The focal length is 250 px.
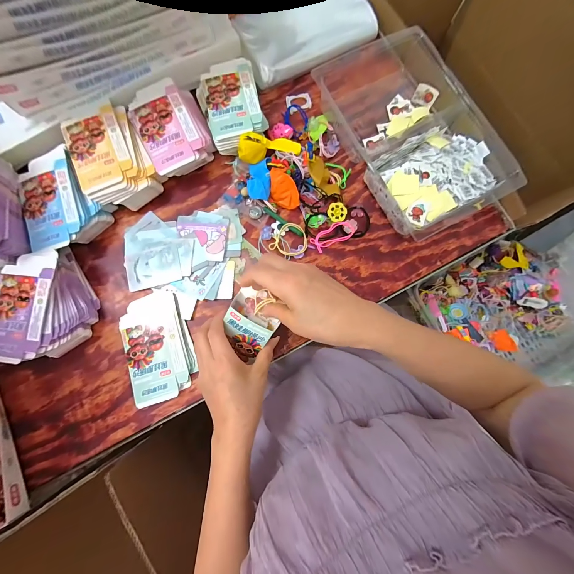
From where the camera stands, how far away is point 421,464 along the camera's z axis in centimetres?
20.4

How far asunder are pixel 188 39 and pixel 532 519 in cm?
67.7

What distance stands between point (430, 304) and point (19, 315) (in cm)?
79.9

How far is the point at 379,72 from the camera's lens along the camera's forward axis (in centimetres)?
47.2

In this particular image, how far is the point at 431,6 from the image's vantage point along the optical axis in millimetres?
650

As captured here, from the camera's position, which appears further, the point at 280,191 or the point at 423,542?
the point at 280,191

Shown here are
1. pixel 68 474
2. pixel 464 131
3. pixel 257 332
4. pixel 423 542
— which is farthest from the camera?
pixel 464 131

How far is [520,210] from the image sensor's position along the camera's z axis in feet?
1.323

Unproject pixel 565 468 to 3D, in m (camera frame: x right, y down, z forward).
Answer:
(0.214, 0.140, 0.191)

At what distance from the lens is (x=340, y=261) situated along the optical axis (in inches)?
16.42

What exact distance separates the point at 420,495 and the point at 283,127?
51.2 centimetres

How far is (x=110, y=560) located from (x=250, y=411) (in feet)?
1.564

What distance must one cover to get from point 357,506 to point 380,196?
397 millimetres

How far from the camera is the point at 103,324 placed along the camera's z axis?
39.6 cm

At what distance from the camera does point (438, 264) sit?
41.9 cm

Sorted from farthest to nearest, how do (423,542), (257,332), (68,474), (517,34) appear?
(517,34), (68,474), (257,332), (423,542)

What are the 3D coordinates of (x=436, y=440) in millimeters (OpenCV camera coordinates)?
(131, 136, 220)

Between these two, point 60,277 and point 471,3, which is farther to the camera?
point 471,3

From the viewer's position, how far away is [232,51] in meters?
0.443

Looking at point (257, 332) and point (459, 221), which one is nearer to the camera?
point (257, 332)

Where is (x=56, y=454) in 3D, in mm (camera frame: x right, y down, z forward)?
(-335, 245, 363)

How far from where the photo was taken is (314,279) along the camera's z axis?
23.7cm

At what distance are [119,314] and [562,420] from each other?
540 millimetres
